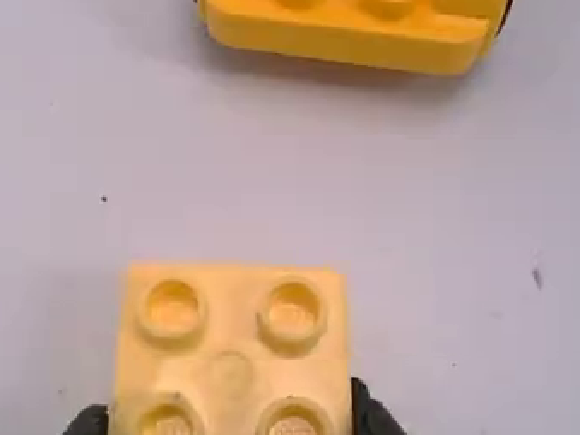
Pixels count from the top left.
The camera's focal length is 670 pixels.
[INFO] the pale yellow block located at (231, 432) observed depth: 8.6 centimetres.
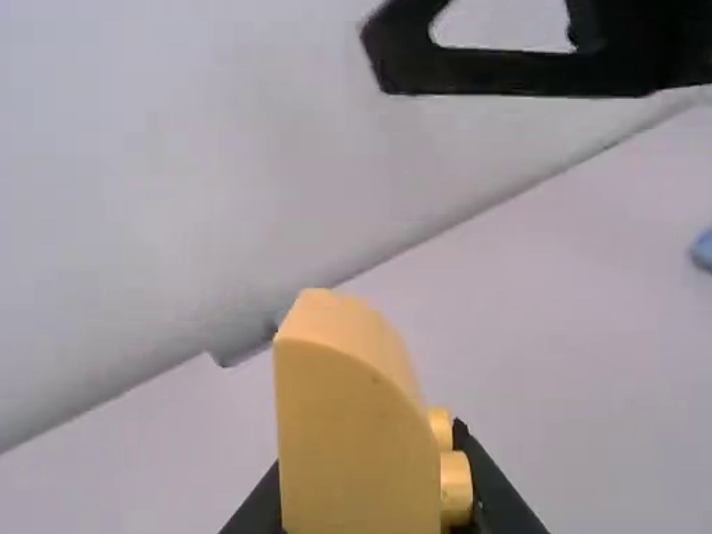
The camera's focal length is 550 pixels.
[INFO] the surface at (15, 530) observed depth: 33.4 centimetres.
